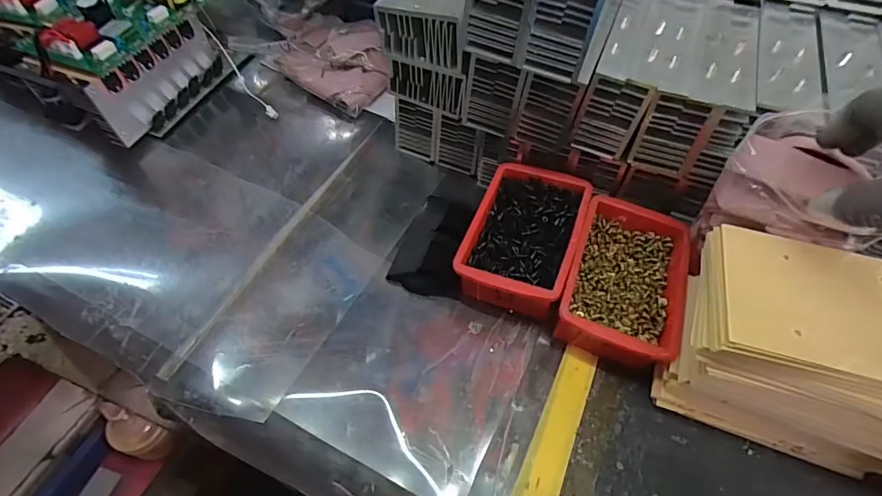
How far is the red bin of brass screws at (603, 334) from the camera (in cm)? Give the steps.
Edge pixels: (654, 211), (610, 359)
Actual size ≈ 14.4 cm
Size in pixels = √((654 - 610)² + (359 - 211)²) = 154 px
Focal length ≈ 460 px
Distance = focal length × actual size / size in pixels = 460 × 14.4 / 154 = 43.0 cm
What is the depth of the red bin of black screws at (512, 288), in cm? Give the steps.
Edge pixels: (541, 168), (498, 306)
Actual size ≈ 14.3 cm
Size in pixels = √((541 - 498)² + (306 - 168)²) = 145 px
Distance = focal length × actual size / size in pixels = 460 × 14.3 / 145 = 45.4 cm
